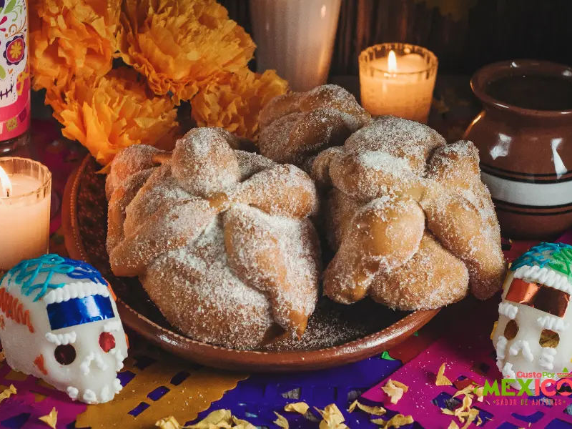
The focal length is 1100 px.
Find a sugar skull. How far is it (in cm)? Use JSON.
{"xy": [549, 313], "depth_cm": 57.8}
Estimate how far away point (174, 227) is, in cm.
58.4
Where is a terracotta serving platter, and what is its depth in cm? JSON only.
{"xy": [280, 356], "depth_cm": 57.4}
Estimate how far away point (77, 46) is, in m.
0.715
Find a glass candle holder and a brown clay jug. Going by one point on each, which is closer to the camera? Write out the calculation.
Glass candle holder: pixel (397, 80), depth ≈ 82.7 cm
Brown clay jug: pixel (536, 144), depth ≈ 69.6 cm
Depths: 69.6 < 82.7
Closer to the camera: brown clay jug
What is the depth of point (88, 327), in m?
0.558
